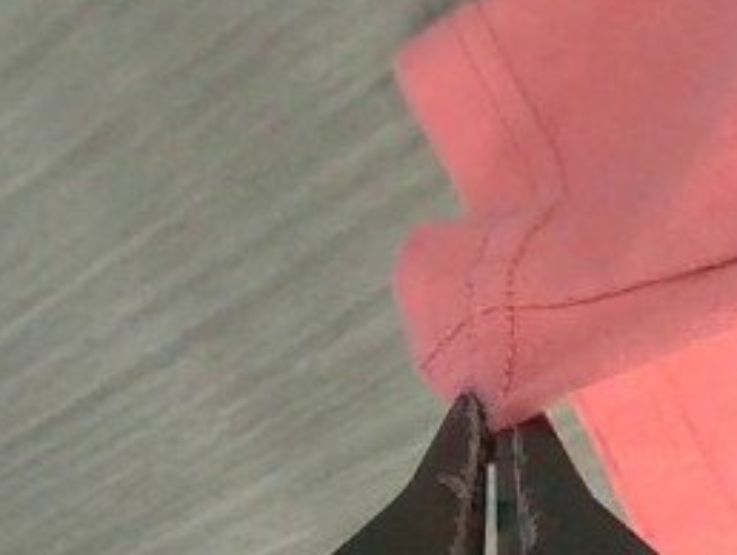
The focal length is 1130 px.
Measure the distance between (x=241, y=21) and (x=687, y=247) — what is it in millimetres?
115

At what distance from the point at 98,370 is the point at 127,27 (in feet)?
0.297

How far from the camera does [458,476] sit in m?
0.113

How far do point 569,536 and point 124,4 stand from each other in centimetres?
21.3

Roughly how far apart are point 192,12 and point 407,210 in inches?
2.67

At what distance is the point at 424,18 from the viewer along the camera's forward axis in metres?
0.249

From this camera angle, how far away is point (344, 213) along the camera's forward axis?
26.9 cm

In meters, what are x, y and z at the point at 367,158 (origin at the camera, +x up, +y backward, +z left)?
(0.028, -0.263, 0.000)

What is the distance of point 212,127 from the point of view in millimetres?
275

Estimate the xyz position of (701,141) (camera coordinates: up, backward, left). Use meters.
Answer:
(0.028, -0.223, -0.068)

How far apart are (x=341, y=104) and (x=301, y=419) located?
8.1 cm

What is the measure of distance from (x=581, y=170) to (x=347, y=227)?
0.197 ft

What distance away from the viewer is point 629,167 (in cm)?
23.3

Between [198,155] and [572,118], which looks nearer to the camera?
[572,118]

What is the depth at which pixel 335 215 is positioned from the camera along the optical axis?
0.887 feet

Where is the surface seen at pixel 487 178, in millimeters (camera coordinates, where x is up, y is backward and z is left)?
(22, -250, -27)

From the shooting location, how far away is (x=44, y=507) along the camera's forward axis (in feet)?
1.075

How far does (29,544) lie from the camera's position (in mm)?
333

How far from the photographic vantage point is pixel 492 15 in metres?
0.242
